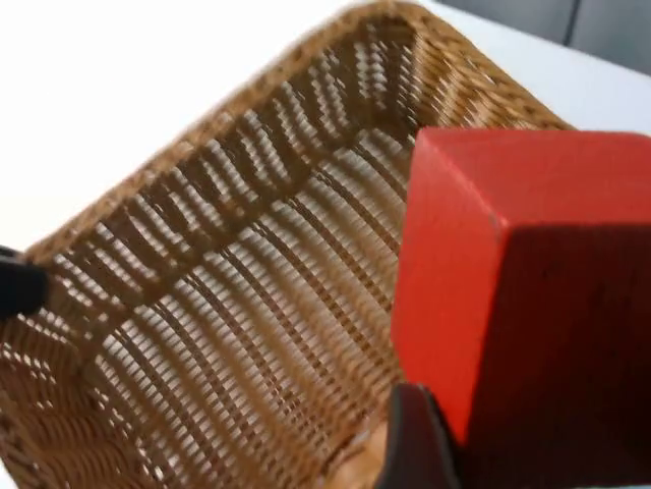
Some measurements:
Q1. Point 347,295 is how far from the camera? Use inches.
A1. 16.2

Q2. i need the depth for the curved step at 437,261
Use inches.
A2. not in the image

